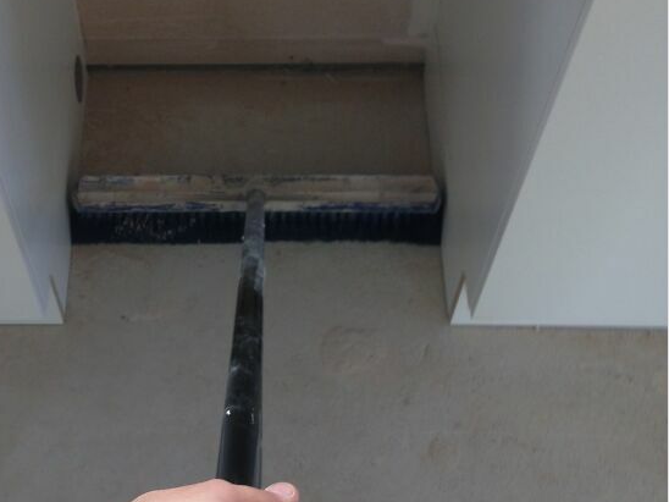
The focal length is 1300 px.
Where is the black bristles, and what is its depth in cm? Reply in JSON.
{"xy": [236, 221], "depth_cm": 225.7}
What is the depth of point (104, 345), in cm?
217.5
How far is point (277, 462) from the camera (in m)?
2.024
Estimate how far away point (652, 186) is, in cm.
173.8
